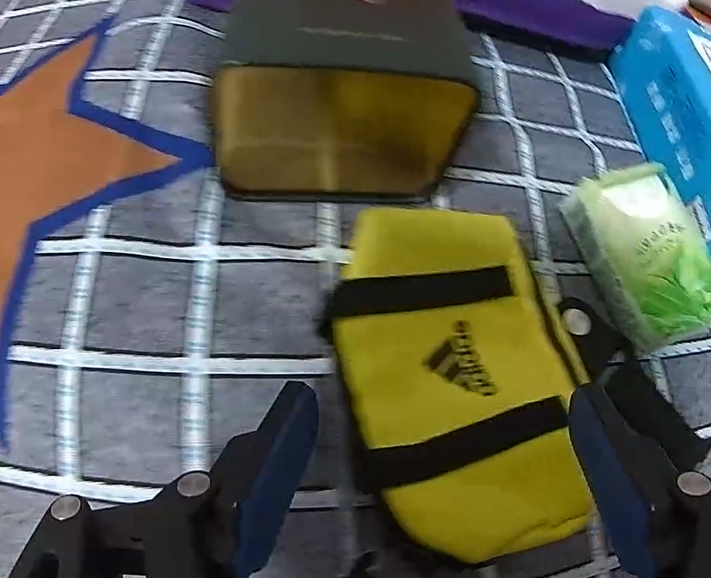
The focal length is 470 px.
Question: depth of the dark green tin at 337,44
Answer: 11.6 cm

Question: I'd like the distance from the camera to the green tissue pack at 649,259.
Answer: 15.7 cm

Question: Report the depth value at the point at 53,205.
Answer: 14.8 cm

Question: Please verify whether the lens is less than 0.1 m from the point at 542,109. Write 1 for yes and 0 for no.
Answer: 0

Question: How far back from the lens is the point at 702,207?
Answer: 16.7 cm

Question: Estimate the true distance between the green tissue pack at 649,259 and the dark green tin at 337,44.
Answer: 13.9 cm

